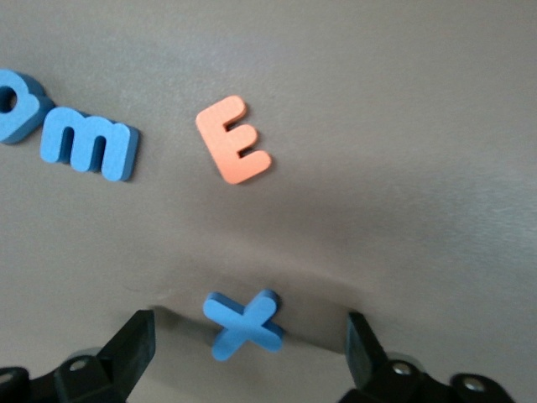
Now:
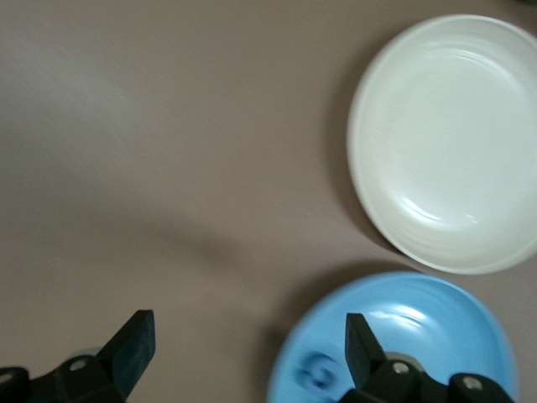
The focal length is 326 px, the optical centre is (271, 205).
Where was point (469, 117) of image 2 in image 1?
out of view
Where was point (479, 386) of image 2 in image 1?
on the gripper
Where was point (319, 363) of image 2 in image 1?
out of view
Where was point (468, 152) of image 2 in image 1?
out of view
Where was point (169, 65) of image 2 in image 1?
out of view
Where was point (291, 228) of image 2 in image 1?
out of view
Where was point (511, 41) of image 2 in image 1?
out of view
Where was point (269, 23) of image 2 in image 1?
out of view
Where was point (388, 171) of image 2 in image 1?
out of view
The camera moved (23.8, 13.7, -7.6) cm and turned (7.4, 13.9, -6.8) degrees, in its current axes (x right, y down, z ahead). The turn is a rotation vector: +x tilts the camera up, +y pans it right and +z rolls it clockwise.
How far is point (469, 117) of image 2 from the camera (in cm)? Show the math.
Same point in image 1: out of view, so can't triangulate
Depth by eye ≈ 28.0 cm
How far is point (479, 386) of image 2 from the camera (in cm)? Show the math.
Same point in image 1: it moves with the camera, so can't triangulate
Depth by eye ≈ 9.3 cm
